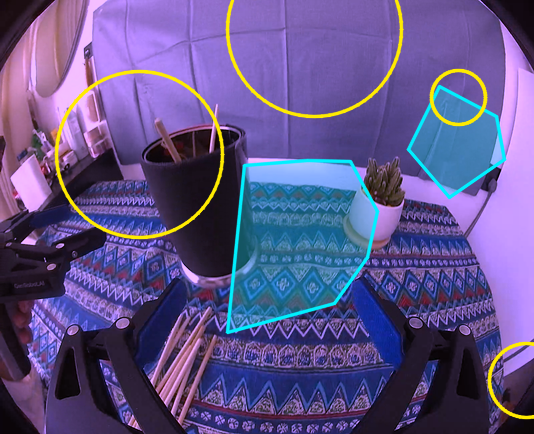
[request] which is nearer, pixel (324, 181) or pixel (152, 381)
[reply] pixel (152, 381)
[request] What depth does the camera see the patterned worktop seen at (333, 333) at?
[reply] 191 mm
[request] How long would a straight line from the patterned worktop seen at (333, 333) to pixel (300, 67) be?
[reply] 443 mm
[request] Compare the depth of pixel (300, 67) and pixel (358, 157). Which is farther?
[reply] pixel (358, 157)
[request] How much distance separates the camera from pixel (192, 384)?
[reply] 151 mm
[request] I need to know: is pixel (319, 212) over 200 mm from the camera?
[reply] yes
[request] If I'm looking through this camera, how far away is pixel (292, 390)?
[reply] 149 mm
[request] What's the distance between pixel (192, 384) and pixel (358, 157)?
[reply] 504 mm
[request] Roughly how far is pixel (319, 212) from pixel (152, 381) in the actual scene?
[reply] 340 mm
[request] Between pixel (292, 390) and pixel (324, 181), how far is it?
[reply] 439 mm
